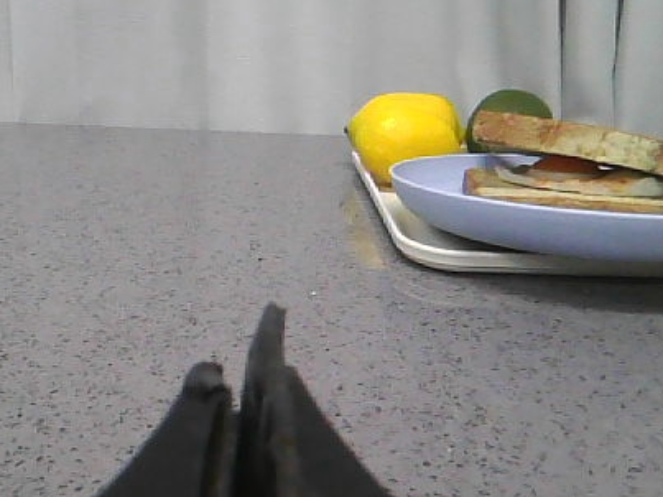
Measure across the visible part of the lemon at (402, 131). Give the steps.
True size ~ 8.4 cm
Opposite edges: (359, 152), (453, 107)
Apparent size = sqrt((453 - 359)**2 + (152 - 107)**2) = 104 px
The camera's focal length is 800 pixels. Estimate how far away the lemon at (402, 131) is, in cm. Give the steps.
Depth = focal length * true size / apparent size = 800 * 8.4 / 104 = 64.6 cm
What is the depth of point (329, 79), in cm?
76.8
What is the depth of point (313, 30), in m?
0.750
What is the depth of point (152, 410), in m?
0.306
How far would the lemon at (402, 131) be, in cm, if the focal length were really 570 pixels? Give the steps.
Depth = focal length * true size / apparent size = 570 * 8.4 / 104 = 46.0 cm
